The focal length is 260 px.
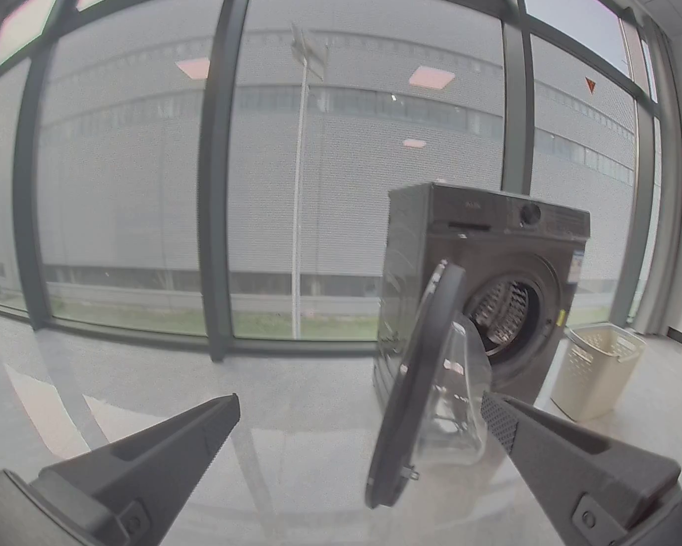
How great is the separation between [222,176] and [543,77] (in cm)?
179.5

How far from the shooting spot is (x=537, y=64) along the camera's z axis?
941mm

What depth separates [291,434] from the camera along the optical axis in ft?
2.65

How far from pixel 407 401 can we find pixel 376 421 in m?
0.75

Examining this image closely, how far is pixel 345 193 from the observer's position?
45.79 inches

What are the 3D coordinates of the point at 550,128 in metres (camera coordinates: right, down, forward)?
(1.151, -0.802, 1.041)

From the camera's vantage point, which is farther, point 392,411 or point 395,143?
point 395,143

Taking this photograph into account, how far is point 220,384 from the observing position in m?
1.02

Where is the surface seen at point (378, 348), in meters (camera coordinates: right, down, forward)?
(0.149, 0.304, 1.005)

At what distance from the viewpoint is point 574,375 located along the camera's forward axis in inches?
30.62

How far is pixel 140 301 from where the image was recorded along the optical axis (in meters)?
1.23

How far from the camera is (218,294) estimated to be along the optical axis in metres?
1.14

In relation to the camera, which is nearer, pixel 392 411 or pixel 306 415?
pixel 392 411

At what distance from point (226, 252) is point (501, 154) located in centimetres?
150.3

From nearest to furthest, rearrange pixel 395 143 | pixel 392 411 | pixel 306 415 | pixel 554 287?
pixel 392 411
pixel 554 287
pixel 306 415
pixel 395 143

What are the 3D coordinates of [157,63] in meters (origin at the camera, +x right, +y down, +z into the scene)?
(-0.936, -1.043, 0.900)

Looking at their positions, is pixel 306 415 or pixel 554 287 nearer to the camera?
pixel 554 287

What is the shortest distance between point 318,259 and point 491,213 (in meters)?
0.83

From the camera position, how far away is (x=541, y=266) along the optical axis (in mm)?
617

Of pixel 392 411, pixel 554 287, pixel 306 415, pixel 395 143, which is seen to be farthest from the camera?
pixel 395 143

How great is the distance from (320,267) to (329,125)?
0.67 meters

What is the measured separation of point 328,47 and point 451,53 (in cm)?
62.4

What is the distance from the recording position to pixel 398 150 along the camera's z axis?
3.676 ft
